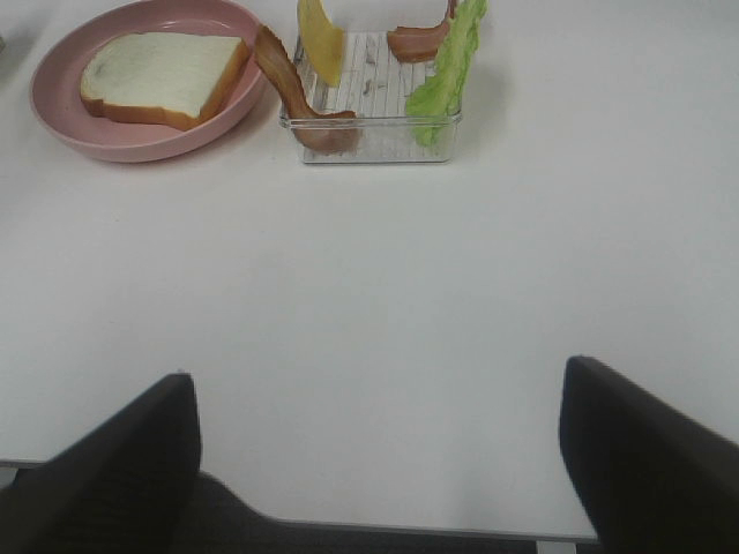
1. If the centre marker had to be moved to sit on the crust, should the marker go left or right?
Left
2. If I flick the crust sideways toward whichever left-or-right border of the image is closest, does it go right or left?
Left
